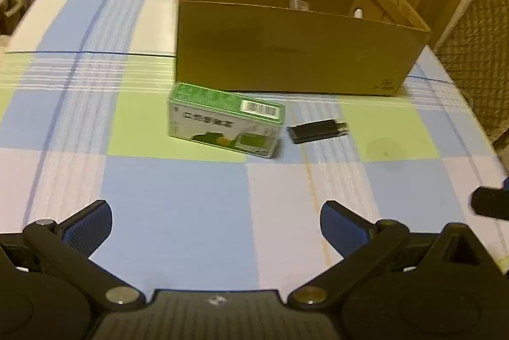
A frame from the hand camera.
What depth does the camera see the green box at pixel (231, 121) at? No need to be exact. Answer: approximately 0.31 metres
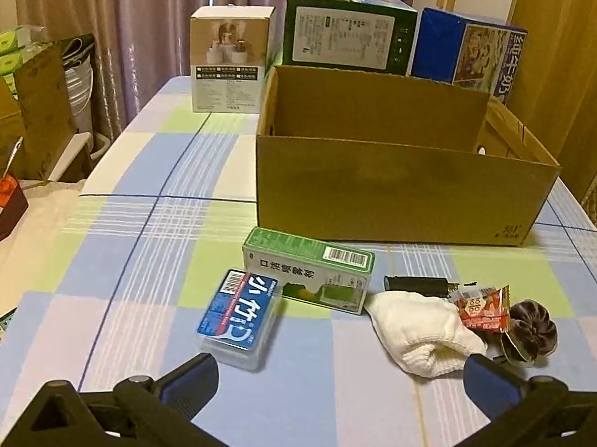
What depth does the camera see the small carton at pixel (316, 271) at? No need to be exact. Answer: approximately 0.32 metres
